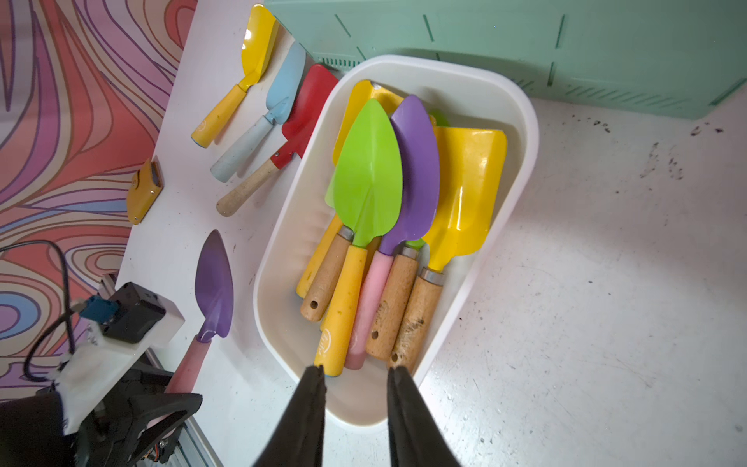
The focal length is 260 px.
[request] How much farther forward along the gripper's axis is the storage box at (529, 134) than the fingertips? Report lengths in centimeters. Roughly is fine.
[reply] 9 centimeters
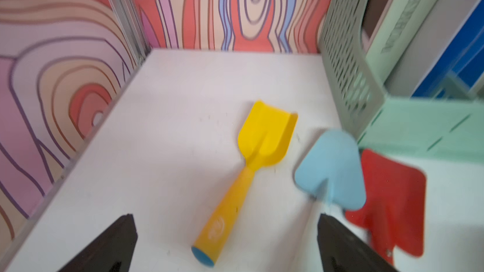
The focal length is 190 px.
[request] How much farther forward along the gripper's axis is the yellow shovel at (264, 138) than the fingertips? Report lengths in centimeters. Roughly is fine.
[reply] 17 centimeters
